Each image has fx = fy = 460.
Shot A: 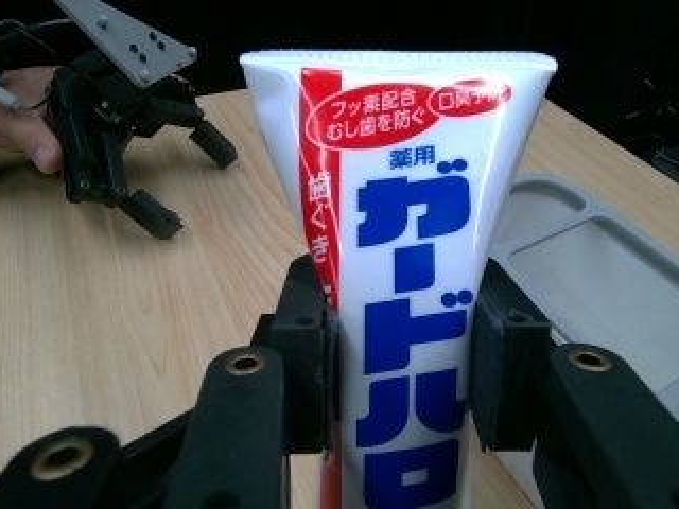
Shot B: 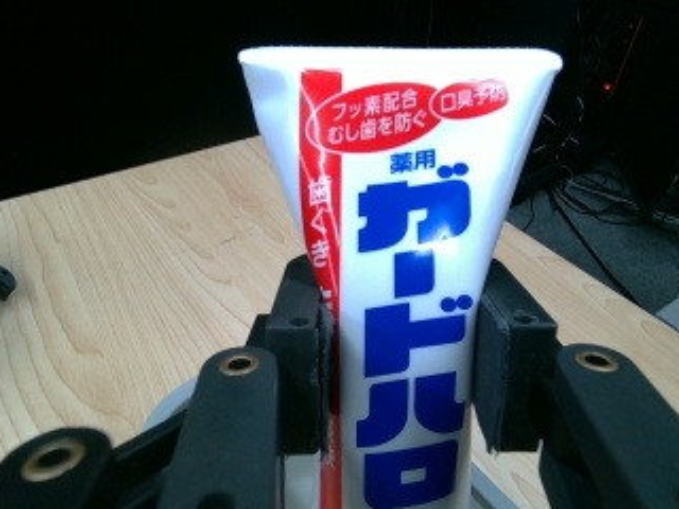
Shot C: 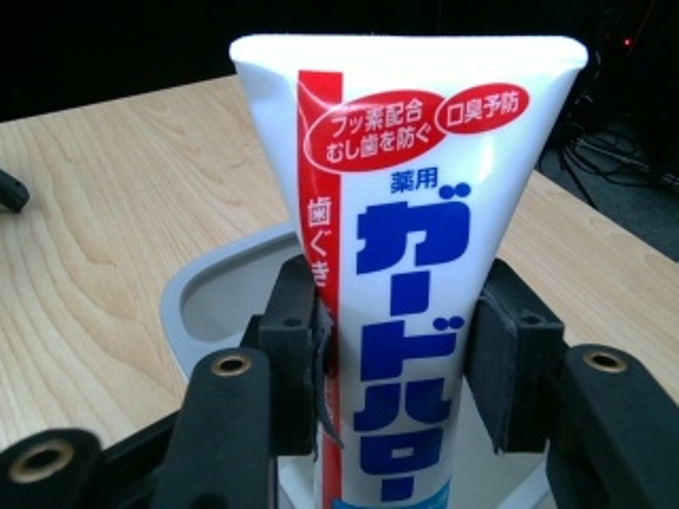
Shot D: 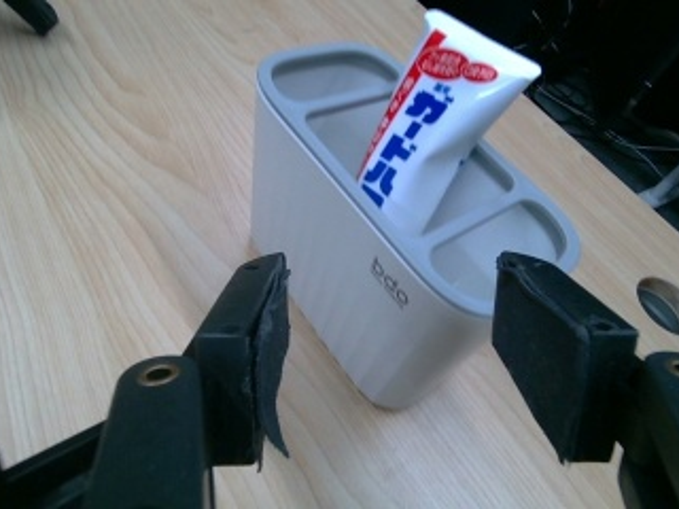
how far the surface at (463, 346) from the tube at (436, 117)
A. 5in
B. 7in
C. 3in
C.
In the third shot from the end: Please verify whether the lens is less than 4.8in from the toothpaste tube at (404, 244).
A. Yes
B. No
A.
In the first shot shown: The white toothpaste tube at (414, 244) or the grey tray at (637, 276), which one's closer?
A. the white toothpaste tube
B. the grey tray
A.
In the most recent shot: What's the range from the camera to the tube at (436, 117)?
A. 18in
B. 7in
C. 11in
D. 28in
B.
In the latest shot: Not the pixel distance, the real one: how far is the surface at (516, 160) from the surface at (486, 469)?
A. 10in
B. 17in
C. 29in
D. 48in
A.
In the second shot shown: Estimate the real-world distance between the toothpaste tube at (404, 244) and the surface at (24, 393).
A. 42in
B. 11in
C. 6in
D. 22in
B.
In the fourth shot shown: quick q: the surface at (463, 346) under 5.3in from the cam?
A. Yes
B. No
B.
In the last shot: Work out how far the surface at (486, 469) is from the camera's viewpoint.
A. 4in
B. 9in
B.
